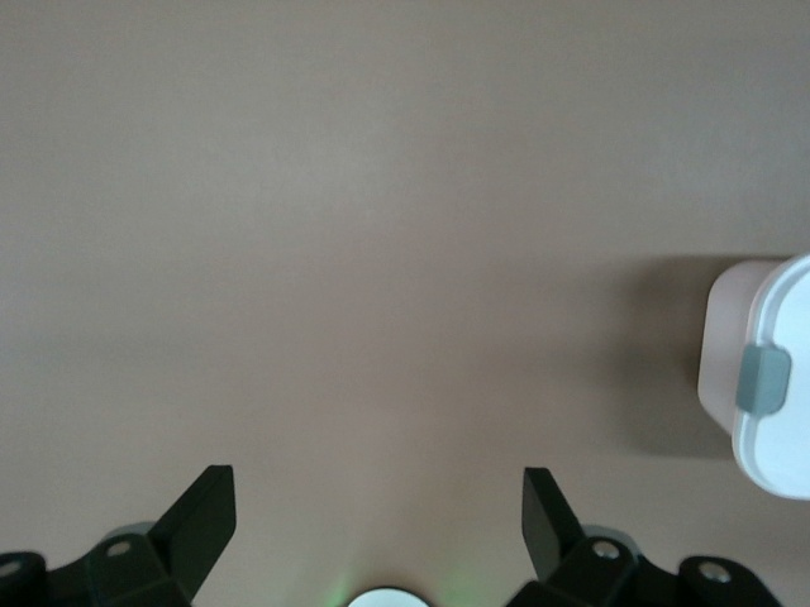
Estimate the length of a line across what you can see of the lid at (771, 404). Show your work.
True size: about 20.6 cm
Edge pixels: (771, 273), (771, 492)
Size in pixels = 492 - 273 = 219 px
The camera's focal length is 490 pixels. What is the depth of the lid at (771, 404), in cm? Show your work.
Distance from the camera = focal length * true size / size in pixels = 490 * 20.6 / 219 = 46.1 cm
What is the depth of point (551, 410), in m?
0.621
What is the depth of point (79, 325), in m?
0.655
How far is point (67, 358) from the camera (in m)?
0.666
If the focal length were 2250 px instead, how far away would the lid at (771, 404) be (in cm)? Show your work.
Distance from the camera = focal length * true size / size in pixels = 2250 * 20.6 / 219 = 211.6 cm
